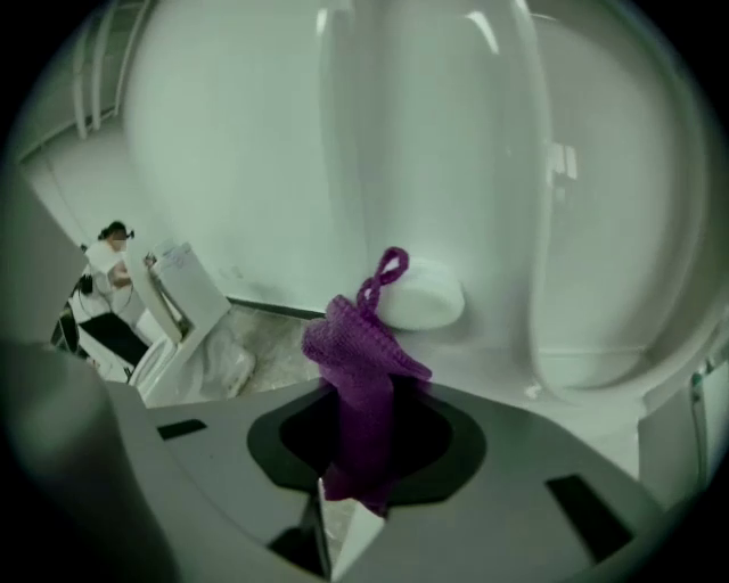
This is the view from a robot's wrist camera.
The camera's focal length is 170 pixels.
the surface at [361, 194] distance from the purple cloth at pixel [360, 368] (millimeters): 471
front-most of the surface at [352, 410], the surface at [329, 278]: surface at [352, 410]
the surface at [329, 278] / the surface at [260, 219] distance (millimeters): 397
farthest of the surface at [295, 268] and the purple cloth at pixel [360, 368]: surface at [295, 268]
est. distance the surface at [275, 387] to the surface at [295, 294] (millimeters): 492
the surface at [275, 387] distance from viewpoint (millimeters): 717
